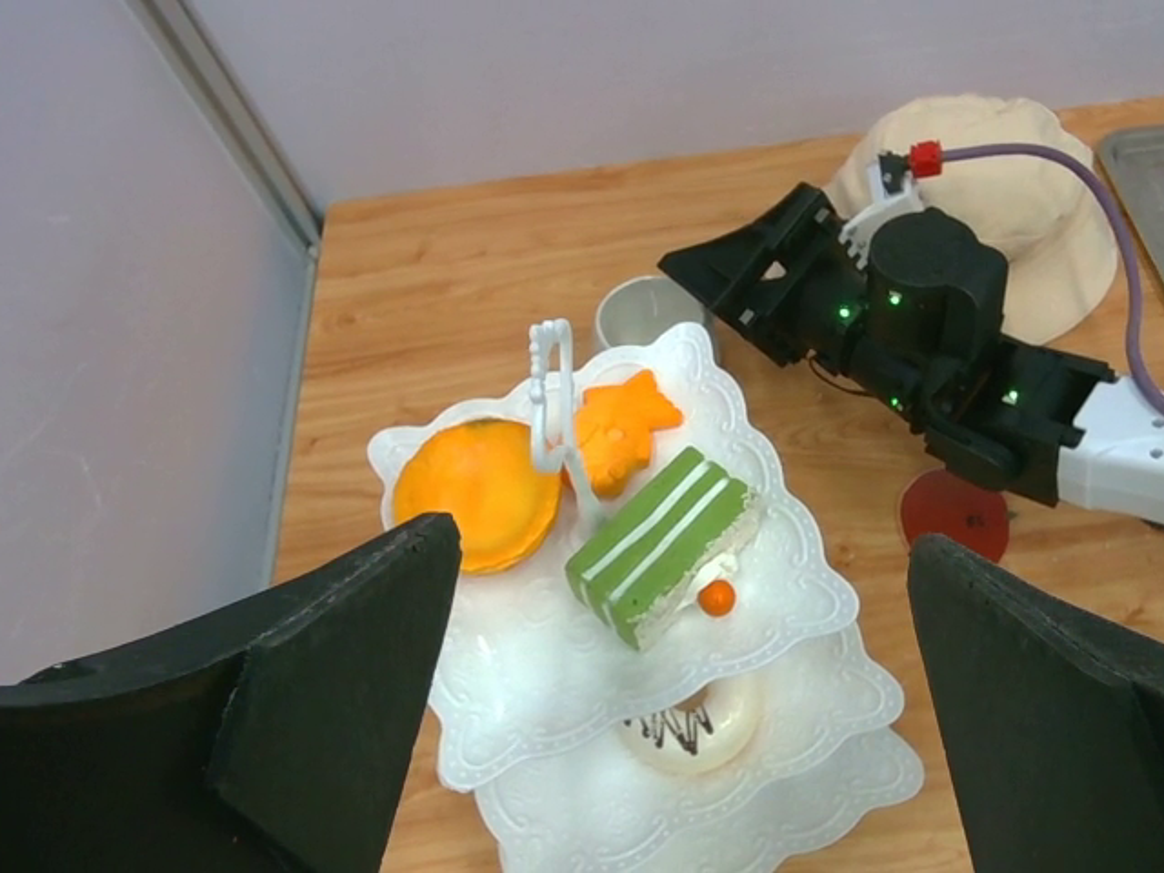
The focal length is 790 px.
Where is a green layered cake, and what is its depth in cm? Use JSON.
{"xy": [664, 541], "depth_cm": 26.0}
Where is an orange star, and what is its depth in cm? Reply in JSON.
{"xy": [624, 422], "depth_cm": 30.2}
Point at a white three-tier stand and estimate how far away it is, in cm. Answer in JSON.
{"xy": [810, 586], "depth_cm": 27.5}
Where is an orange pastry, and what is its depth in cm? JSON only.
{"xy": [479, 495], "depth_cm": 27.6}
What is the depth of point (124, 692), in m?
0.064
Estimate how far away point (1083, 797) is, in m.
0.083
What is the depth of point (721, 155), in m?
0.760
